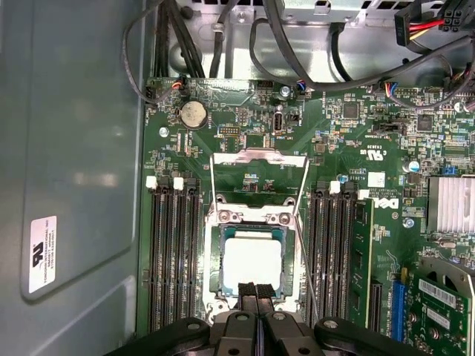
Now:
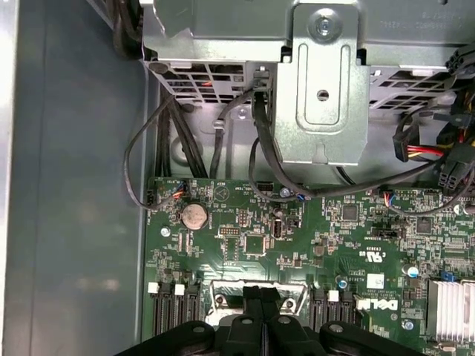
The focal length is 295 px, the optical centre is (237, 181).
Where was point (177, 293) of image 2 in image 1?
[175, 187]
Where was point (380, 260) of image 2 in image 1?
[381, 158]
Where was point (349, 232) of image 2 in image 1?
[349, 130]
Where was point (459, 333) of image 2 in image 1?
[459, 227]
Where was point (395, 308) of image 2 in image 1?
[396, 206]
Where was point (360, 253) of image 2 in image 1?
[361, 151]
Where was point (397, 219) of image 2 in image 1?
[397, 116]
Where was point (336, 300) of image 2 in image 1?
[337, 191]
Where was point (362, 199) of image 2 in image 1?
[363, 97]
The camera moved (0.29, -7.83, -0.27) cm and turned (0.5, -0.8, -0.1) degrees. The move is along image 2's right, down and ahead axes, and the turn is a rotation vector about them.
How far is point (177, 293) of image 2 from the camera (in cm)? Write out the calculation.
Same point in image 1: (175, 187)
Lens distortion: small
Without the rotation = (175, 187) rotated by (-0.5, 0.8, 0.1) degrees = (179, 189)
Parallax in y = 189 - 293 = -104 px
Pixels from centre = 189 - 181 = 8 px
Depth = (focal length · move down - pixels from centre · move ahead) / parallax = (295 · (-7.83) - 8 · (-0.27)) / (-104) = (-2309.85 - (-2.16)) / (-104) = -2307.69 / (-104) = 22.2 cm
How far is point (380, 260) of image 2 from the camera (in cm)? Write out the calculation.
Same point in image 1: (381, 158)
Lens distortion: small
Without the rotation = (381, 158) rotated by (-0.5, 0.8, 0.1) degrees = (386, 161)
Parallax in y = 161 - 260 = -99 px
Pixels from centre = 161 - 181 = -20 px
Depth = (focal length · move down - pixels from centre · move ahead) / parallax = (295 · (-7.83) - (-20) · (-0.27)) / (-99) = (-2309.85 - 5.4) / (-99) = -2315.25 / (-99) = 23.4 cm
